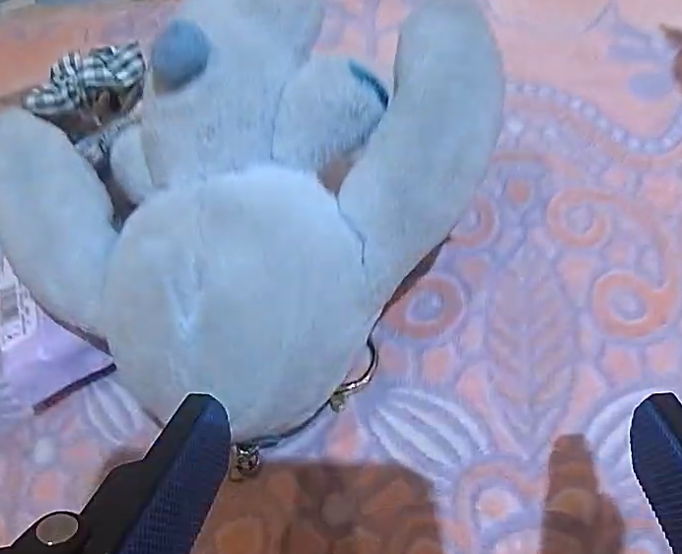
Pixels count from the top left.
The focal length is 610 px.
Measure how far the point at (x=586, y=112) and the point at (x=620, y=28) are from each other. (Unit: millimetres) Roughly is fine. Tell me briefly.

Around 67 mm.

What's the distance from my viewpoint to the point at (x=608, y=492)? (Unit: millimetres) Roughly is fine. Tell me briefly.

Roughly 129 mm.

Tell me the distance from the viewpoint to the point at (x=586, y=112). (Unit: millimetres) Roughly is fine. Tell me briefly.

That's 208 mm.

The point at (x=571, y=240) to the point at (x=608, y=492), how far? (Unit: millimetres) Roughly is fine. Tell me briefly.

Close to 79 mm.

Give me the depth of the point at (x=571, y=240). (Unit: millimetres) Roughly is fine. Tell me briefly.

The point at (x=571, y=240) sits about 176 mm away.

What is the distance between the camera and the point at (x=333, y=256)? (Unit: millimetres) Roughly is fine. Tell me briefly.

135 mm from the camera.

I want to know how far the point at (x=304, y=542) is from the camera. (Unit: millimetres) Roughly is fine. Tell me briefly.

That's 140 mm.

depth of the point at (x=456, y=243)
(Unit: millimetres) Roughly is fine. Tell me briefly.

Approximately 185 mm.

